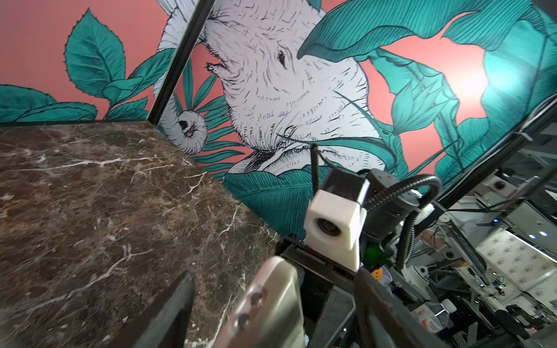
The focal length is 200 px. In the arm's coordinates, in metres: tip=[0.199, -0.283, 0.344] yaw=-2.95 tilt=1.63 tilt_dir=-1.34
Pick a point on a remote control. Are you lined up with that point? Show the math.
Remote control: at (271, 301)
Spot straight below the gripper: (271, 280)
Error right in the image ≈ -0.004 m
Error up in the image ≈ -0.015 m
Image right, in the arm's axes = (cos(yaw), sin(yaw)) = (cos(-2.95), sin(-2.95)) = (-0.982, -0.190)
Image up, in the arm's axes = (-sin(yaw), cos(yaw)) = (0.190, -0.982)
Move = error right × image right + error up × image up = -0.004 × (-0.982, -0.190) + (-0.015) × (0.190, -0.982) = (0.001, 0.015) m
Goal = tip + move = (0.199, -0.283) + (0.001, 0.015) = (0.200, -0.268) m
Length of the move = √(0.001² + 0.015²) = 0.015 m
Lined up (within 0.02 m)? 0.015 < 0.02, so yes
